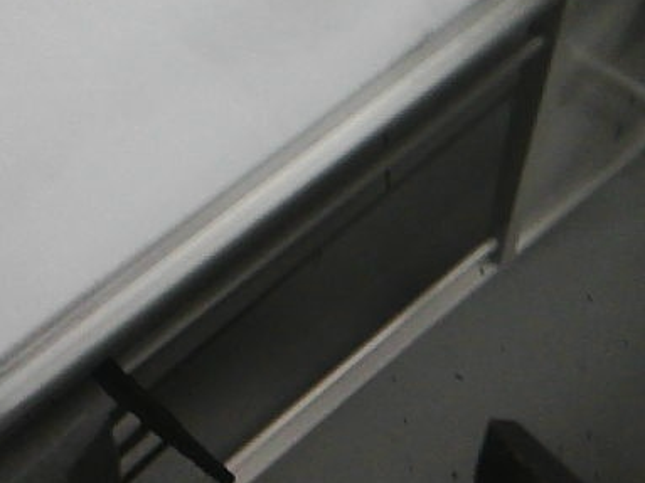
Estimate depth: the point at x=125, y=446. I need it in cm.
44.7
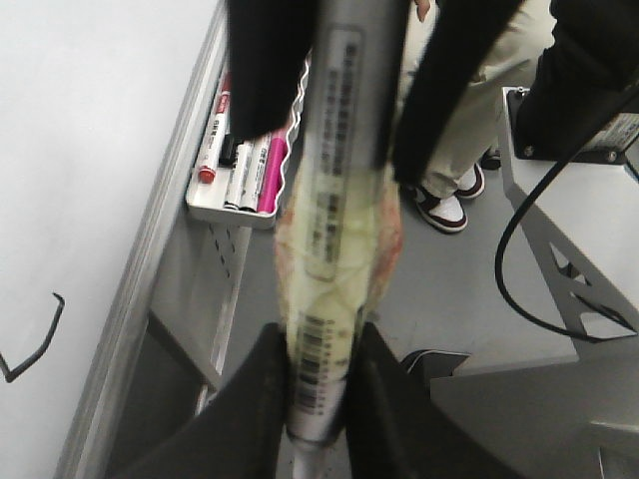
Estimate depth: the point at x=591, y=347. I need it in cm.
52.6
